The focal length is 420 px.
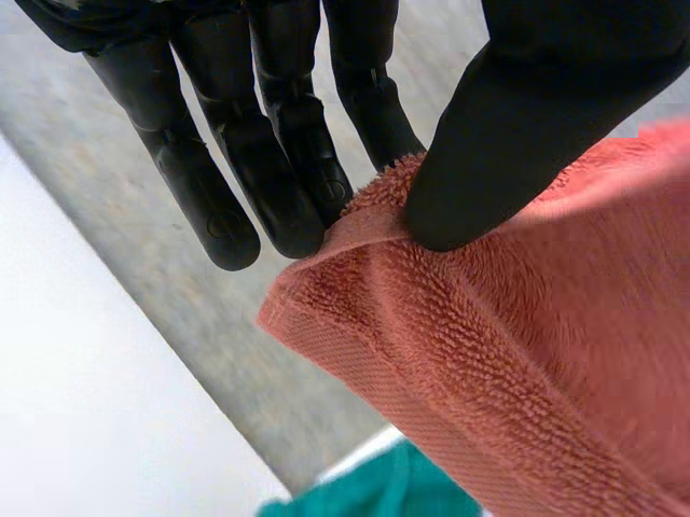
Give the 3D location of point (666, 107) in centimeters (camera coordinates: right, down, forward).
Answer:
(52.9, -25.6, 69.2)

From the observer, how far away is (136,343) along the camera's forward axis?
62.7 centimetres

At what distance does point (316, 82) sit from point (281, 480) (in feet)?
2.13

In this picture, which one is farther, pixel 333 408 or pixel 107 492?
pixel 333 408

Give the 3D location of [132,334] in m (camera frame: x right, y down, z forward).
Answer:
(-0.320, 0.108, 0.629)

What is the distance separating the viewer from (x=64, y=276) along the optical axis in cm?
61.2

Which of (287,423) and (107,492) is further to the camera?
(287,423)

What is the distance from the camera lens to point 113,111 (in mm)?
633

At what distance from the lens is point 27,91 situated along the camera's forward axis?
622 millimetres

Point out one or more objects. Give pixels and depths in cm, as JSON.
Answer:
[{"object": "green cloth", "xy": [399, 489], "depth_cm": 40.8}]

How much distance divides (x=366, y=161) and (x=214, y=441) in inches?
19.38

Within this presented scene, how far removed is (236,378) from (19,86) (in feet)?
1.79

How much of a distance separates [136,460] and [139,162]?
0.43 metres

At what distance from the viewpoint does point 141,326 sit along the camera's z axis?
0.64 m

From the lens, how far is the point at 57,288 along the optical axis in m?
0.60

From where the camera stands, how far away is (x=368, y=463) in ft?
1.56

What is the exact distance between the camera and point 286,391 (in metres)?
0.69
